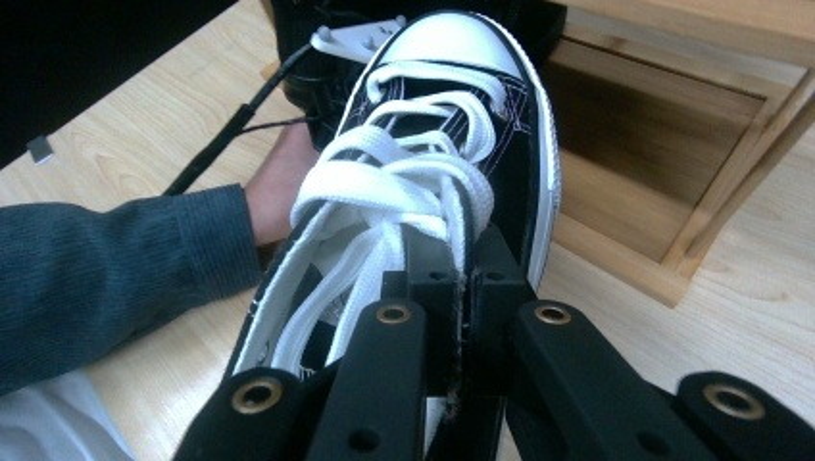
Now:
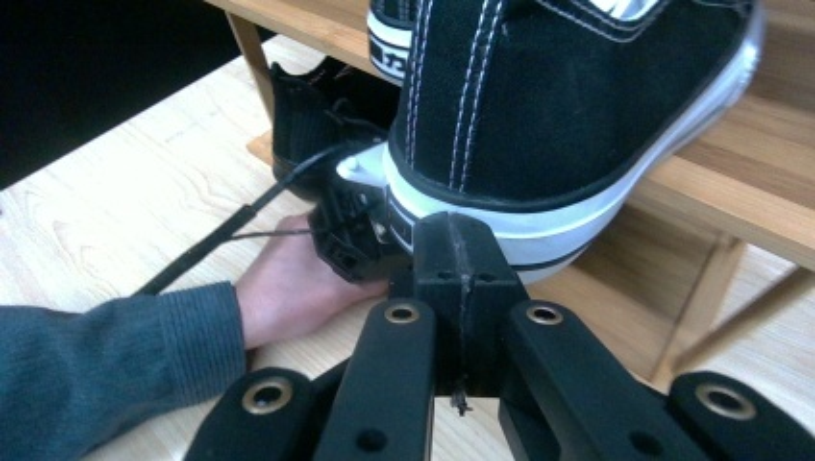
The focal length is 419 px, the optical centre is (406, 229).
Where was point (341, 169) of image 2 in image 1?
[314, 41]
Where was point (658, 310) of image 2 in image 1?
[677, 196]
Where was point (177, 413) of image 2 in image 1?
[205, 307]
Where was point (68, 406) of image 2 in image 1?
[104, 286]
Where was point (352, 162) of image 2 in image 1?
[324, 32]
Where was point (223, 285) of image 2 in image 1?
[234, 186]
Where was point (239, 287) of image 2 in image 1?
[248, 187]
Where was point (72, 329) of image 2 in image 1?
[100, 220]
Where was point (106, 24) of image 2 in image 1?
out of view
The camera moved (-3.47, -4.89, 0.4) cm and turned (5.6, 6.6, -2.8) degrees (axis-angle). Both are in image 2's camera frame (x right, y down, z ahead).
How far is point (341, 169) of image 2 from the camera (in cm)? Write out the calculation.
Same point in image 1: (314, 41)
Lens distortion: small
Corrected for the turn = (314, 41) rotated by (-5.6, -6.6, 2.8) degrees = (275, 78)
Parallax in y = 78 - 169 = -91 px
Pixels from centre = 78 - 229 = -151 px
Depth = (focal length * move down - pixels from centre * move ahead) / parallax = (419 * (-4.89) - (-151) * 0.4) / (-91) = (-2048.91 - (-60.4)) / (-91) = -1988.51 / (-91) = 21.9 cm
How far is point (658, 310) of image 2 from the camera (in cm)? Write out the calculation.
Same point in image 1: (677, 196)
Lens distortion: small
Corrected for the turn = (677, 196) rotated by (-5.6, -6.6, 2.8) degrees = (613, 249)
Parallax in y = 249 - 310 = -61 px
Pixels from centre = 249 - 229 = 20 px
Depth = (focal length * move down - pixels from centre * move ahead) / parallax = (419 * (-4.89) - 20 * 0.4) / (-61) = (-2048.91 - 8) / (-61) = -2056.91 / (-61) = 33.7 cm
